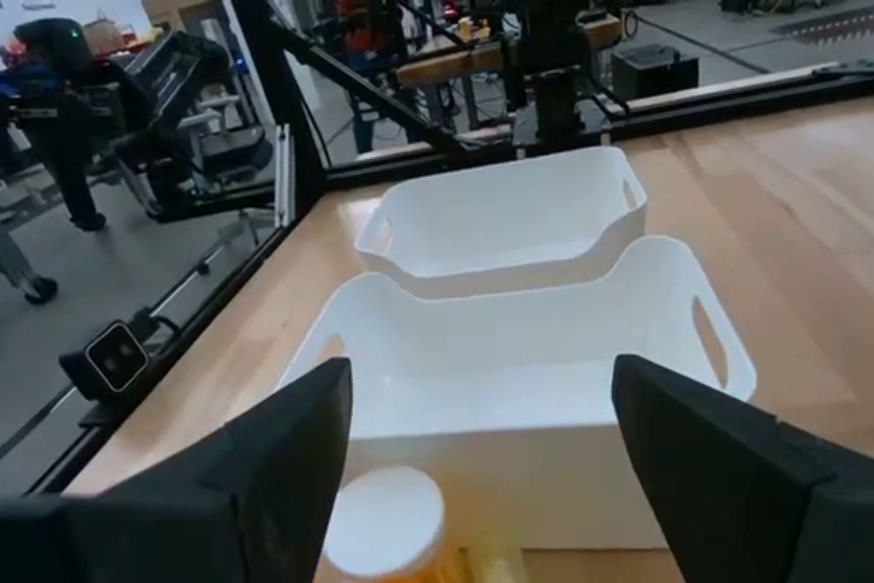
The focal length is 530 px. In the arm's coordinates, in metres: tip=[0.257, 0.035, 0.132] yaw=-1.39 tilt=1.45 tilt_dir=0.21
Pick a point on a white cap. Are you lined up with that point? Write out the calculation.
White cap: pixel (386, 528)
Going straight down, the gripper lands: below the image
Error right in the image ~ -0.052 m
Error up in the image ~ 0.038 m
Image right, in the arm's axes = (cos(yaw), sin(yaw)) = (cos(-1.39), sin(-1.39)) = (0.180, -0.984)
Image up, in the arm's axes = (-sin(yaw), cos(yaw)) = (0.984, 0.180)
Move = error right * image right + error up * image up = -0.052 * (0.180, -0.984) + 0.038 * (0.984, 0.180) = (0.028, 0.058) m
New position = tip + move = (0.257, 0.035) + (0.028, 0.058) = (0.285, 0.093) m
Distance to move = sqrt(0.028**2 + 0.058**2) = 0.064 m
Lined up (within 0.02 m)? 0.064 >= 0.02, so no
